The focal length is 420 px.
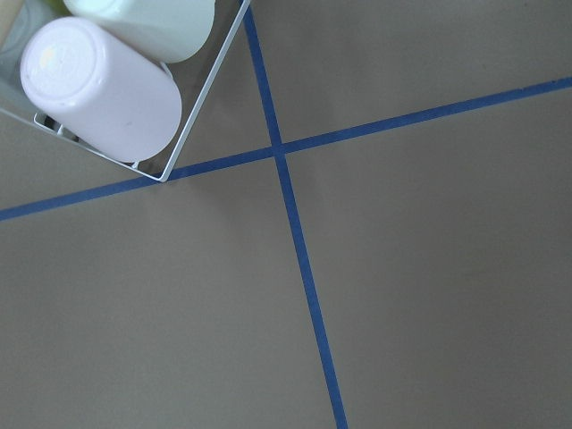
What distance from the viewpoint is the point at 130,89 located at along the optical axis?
0.835ft

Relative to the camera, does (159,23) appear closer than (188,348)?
Yes

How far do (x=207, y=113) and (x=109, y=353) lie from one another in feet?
0.801

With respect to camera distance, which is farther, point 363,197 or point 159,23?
point 363,197

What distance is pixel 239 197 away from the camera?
391 mm

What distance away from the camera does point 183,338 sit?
388 mm

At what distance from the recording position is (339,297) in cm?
38.6

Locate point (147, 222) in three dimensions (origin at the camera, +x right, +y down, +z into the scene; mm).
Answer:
(-132, 6, 392)

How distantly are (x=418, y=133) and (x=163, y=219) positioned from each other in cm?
25.3

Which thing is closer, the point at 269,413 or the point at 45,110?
the point at 45,110

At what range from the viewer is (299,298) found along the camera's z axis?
38.7cm

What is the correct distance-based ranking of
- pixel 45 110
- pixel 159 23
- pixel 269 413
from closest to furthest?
pixel 45 110, pixel 159 23, pixel 269 413

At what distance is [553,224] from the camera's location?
0.384 m

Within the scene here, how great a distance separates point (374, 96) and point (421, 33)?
0.075 meters

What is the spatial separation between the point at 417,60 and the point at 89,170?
12.90 inches

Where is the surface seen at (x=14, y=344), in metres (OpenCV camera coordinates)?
(-0.257, 0.121, 0.391)

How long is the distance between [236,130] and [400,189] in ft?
0.538

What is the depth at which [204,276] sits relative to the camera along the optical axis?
0.389 metres

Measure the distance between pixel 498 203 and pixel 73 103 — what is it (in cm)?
35.5

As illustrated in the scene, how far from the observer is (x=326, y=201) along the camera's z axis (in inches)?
15.34

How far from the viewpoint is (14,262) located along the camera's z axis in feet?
1.292

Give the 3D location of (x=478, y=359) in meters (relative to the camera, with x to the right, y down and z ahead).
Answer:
(0.176, 0.131, 0.381)

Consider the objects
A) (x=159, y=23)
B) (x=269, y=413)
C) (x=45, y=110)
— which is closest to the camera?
(x=45, y=110)
